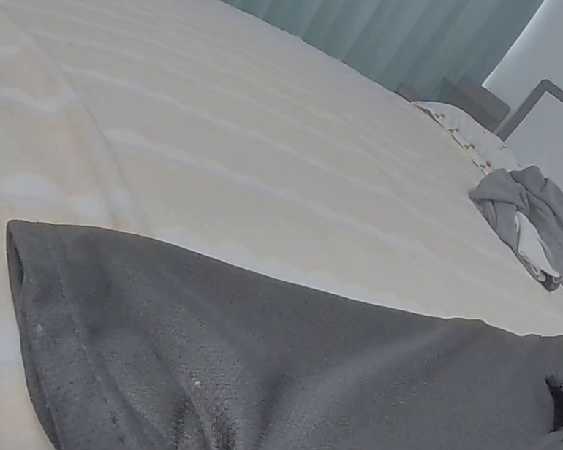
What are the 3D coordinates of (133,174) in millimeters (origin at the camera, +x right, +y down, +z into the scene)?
(-74, -28, 186)

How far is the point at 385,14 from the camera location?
1604 millimetres

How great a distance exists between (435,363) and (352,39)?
5.545 feet

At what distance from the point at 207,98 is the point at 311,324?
0.746 ft

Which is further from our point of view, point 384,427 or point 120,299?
point 384,427

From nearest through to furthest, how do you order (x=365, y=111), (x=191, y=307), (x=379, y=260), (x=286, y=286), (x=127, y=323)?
(x=127, y=323)
(x=191, y=307)
(x=286, y=286)
(x=379, y=260)
(x=365, y=111)

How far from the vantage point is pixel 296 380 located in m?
0.146

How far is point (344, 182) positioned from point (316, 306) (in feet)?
0.614

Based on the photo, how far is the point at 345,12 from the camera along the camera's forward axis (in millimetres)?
1564

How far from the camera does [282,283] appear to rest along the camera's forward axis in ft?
0.609

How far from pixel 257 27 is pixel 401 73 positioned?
1098 mm

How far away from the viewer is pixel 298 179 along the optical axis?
0.985 ft

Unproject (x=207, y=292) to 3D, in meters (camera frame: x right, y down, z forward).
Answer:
(-0.028, 0.026, 0.146)

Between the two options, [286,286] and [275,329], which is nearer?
[275,329]

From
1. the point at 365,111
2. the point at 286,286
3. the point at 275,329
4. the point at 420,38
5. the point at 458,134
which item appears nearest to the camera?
the point at 275,329

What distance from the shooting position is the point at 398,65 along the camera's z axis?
1.796 m

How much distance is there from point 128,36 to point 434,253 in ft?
1.207

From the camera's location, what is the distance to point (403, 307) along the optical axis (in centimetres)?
25.5

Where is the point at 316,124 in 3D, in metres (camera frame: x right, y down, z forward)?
(0.043, -0.114, 0.453)

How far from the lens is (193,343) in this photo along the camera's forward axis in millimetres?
123

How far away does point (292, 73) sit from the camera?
25.29 inches

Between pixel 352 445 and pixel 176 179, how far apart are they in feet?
0.513
